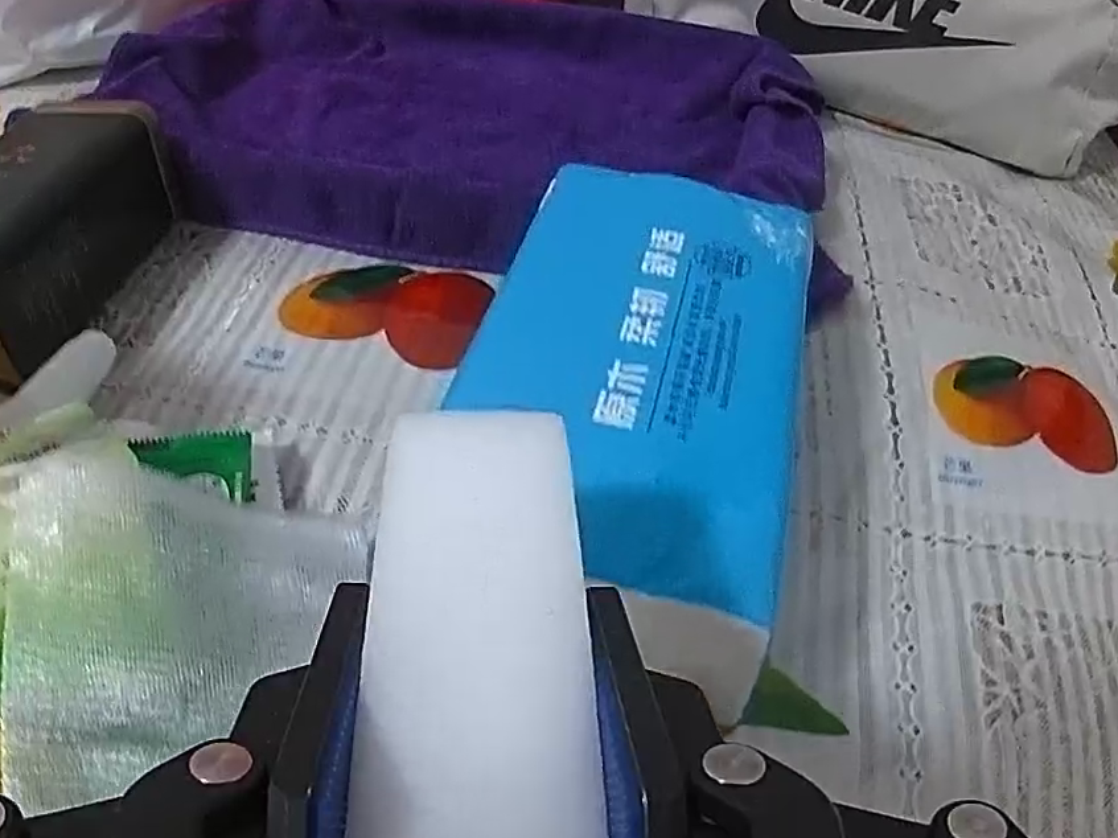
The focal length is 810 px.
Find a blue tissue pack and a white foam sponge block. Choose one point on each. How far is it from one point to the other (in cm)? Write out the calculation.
Blue tissue pack: at (646, 311), depth: about 20.9 cm
White foam sponge block: at (477, 806), depth: about 8.3 cm
Offset across the image: about 8.2 cm
Depth offset = 20.9 - 8.3 = 12.6 cm
Straight-line distance = sqrt(offset across the image^2 + depth offset^2) = sqrt(8.2^2 + 12.6^2) = 15.0 cm
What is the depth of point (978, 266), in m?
0.318
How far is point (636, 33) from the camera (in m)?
0.421
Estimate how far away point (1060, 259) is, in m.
0.320
